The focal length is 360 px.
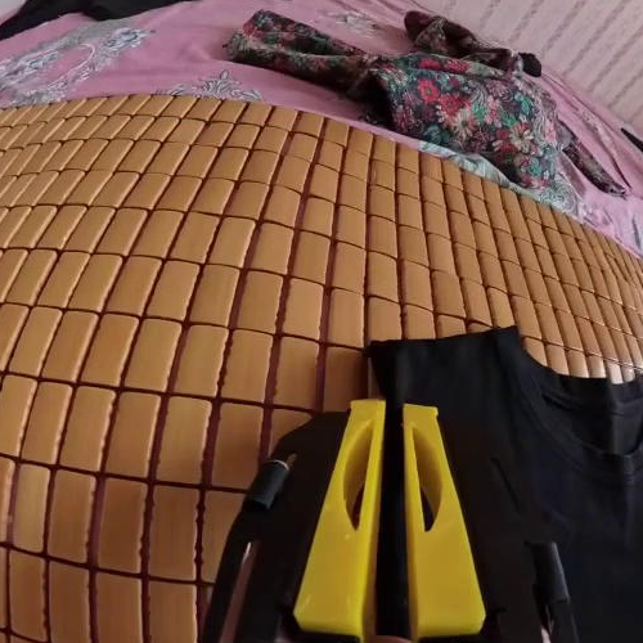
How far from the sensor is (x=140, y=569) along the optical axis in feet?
0.41

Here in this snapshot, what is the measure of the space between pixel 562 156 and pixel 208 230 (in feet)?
1.83

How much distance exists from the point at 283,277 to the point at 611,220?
502 millimetres

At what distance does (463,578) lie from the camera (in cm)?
5.4

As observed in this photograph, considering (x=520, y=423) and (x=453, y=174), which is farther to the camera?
(x=453, y=174)

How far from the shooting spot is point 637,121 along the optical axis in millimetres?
1108

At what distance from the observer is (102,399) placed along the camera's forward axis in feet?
0.53

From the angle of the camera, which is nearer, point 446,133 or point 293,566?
point 293,566

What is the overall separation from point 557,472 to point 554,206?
33.9 centimetres

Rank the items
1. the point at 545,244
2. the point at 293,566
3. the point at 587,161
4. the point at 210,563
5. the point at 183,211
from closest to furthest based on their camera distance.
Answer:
the point at 293,566, the point at 210,563, the point at 183,211, the point at 545,244, the point at 587,161

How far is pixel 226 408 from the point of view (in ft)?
0.56

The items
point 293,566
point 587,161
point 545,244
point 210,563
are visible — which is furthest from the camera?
point 587,161

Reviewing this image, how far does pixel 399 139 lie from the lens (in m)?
0.35

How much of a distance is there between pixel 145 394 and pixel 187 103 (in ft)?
0.95

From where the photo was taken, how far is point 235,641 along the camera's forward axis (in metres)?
0.05

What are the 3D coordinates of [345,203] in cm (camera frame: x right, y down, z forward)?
(1.5, -9.0, 27.3)

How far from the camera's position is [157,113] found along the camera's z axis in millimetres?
301

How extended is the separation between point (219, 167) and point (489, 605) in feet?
0.98

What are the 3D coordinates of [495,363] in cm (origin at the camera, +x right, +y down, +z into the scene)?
(11.2, 2.4, 21.4)

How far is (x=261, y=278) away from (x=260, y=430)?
0.09 m

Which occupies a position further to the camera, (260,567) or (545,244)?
(545,244)

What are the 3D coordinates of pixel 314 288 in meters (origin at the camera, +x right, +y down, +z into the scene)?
(-0.005, -0.020, 0.221)

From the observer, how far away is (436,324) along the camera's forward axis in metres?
0.23
